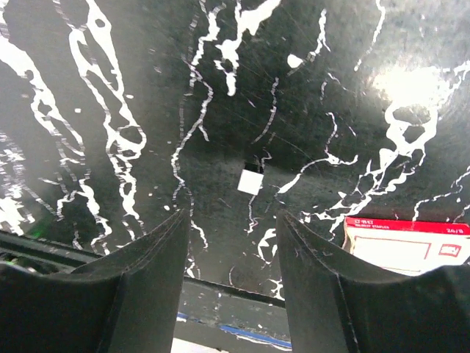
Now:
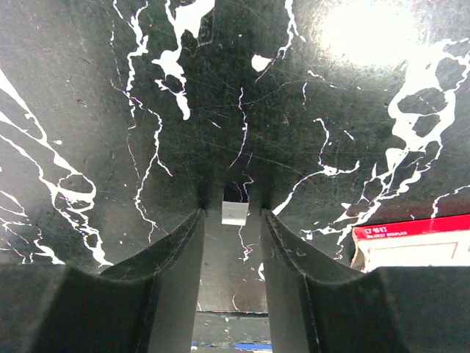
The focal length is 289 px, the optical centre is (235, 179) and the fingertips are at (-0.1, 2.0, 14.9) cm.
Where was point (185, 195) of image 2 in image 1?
[214, 159]
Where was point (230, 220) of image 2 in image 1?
[245, 188]
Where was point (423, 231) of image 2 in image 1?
[403, 228]
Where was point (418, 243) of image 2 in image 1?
[397, 238]
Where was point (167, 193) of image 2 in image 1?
[200, 156]
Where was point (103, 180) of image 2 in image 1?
[153, 135]
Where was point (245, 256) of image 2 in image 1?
[250, 228]
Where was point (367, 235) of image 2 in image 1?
[355, 224]
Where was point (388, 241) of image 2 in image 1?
[371, 231]
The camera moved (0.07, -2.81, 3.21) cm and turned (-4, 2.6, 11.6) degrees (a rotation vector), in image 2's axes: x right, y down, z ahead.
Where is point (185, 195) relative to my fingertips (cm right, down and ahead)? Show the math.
In image 1: (214, 159)
Lens distortion: small
Without the rotation = (214, 159) rotated by (4, -2.6, -11.6) degrees = (195, 145)
Parallax in y = 145 - 195 = -50 px
Pixels from centre = 145 - 179 = -34 px
Depth = (focal length * move down - pixels from centre * move ahead) / parallax = (289 * (-2.81) - (-34) * 3.21) / (-50) = (-812.09 - (-109.14)) / (-50) = -702.95 / (-50) = 14.1 cm
Right of the camera = (x - centre x) * depth / focal length = (185 - 235) * 14.1 / 289 = -2.4 cm
Down from the camera = (y - centre y) * depth / focal length = (195 - 179) * 14.1 / 289 = 0.8 cm
From the fingertips = (right, down, depth) - fingertips = (-2.4, 0.8, 14.1) - (-0.1, 2.0, 14.9) = (-2.3, -1.2, -0.8) cm
Between the fingers? maybe
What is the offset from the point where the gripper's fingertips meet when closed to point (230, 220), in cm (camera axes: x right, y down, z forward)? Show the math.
In image 1: (245, 188)
Lens distortion: small
Without the rotation = (245, 188) rotated by (4, -2.6, -11.6) degrees = (232, 167)
Parallax in y = 167 - 220 = -53 px
Pixels from centre = 167 - 179 = -12 px
Depth = (focal length * move down - pixels from centre * move ahead) / parallax = (289 * (-2.81) - (-12) * 3.21) / (-53) = (-812.09 - (-38.52)) / (-53) = -773.57 / (-53) = 14.6 cm
Right of the camera = (x - centre x) * depth / focal length = (230 - 235) * 14.6 / 289 = -0.3 cm
Down from the camera = (y - centre y) * depth / focal length = (220 - 179) * 14.6 / 289 = 2.1 cm
From the fingertips = (right, down, depth) - fingertips = (-0.3, 2.1, 14.6) - (-0.1, 2.0, 14.9) = (-0.2, 0.1, -0.3) cm
Between the fingers? yes
